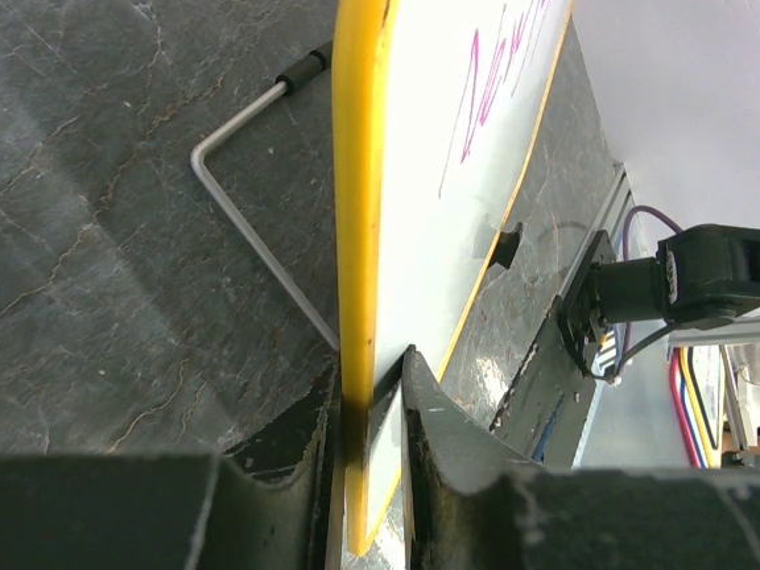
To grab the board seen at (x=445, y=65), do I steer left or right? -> I'm going with right.
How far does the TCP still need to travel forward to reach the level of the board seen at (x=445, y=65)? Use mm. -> Estimated 7 mm.
